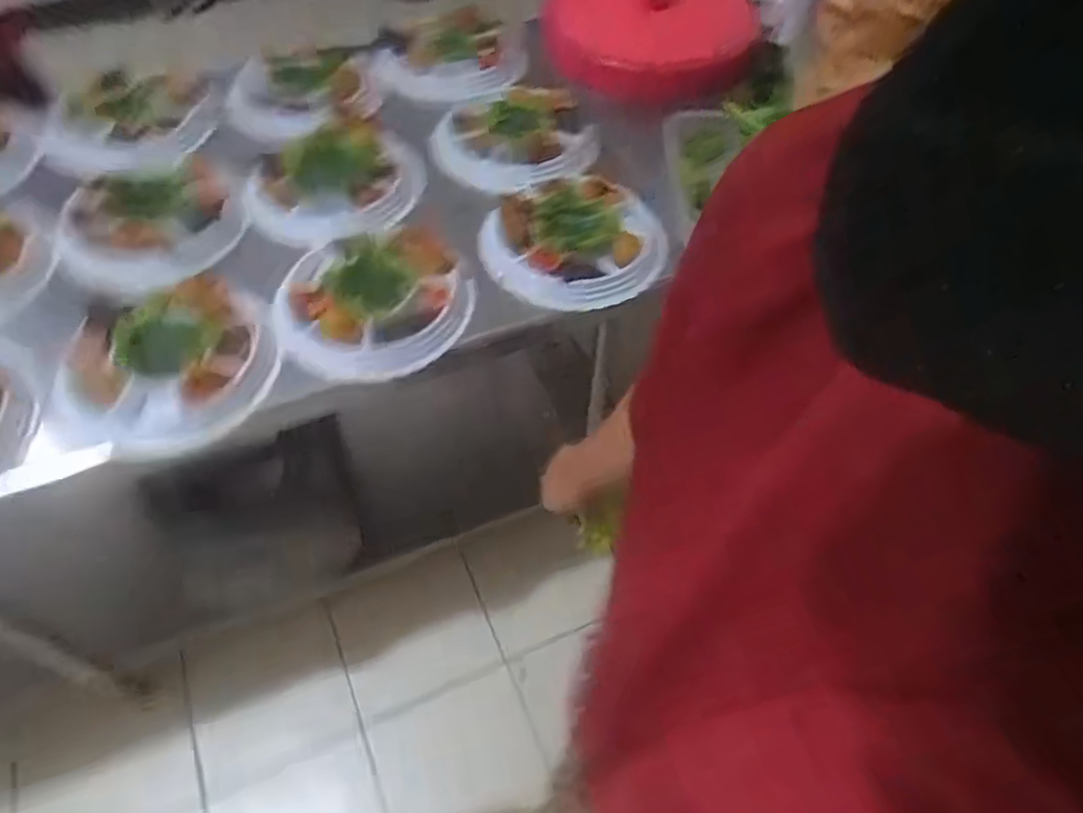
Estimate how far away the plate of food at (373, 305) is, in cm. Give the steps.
Endpoints: (272, 305), (476, 305)
Physical span ≈ 24.3 cm
Span in pixels = 476 - 272 = 204 px
Focal length ≈ 690 px
Distance = focal length · physical span / span in pixels = 690 · 24.3 / 204 = 82.2 cm
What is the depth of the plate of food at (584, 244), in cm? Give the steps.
Endpoints: (477, 242), (668, 242)
Physical span ≈ 24.7 cm
Span in pixels = 668 - 477 = 191 px
Distance = focal length · physical span / span in pixels = 690 · 24.7 / 191 = 89.2 cm
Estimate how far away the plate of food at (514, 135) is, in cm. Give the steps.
Endpoints: (442, 171), (592, 126)
Physical span ≈ 23.1 cm
Span in pixels = √((592 - 442)² + (171 - 126)²) = 157 px
Distance = focal length · physical span / span in pixels = 690 · 23.1 / 157 = 101.5 cm
